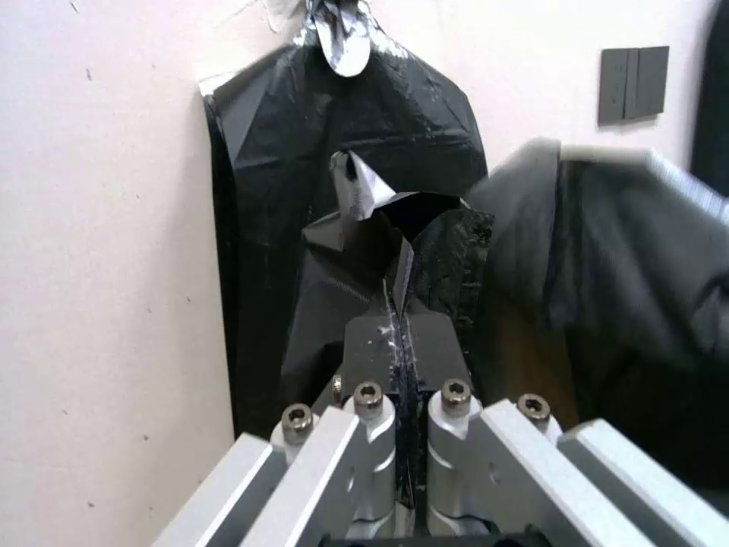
By my estimate, the point at (20, 430) is 14 in from the camera.
Of the point at (210, 316) and the point at (688, 149), the more remote from the camera is the point at (688, 149).
The scene depth at the point at (91, 71) is 13 in.
Looking through the camera, the point at (86, 41) is about 13 in away.
The vector from the point at (86, 41) to the point at (210, 316) has a length of 9 in.
The segment joining the point at (688, 149) and the point at (55, 439) has a length of 42 in.
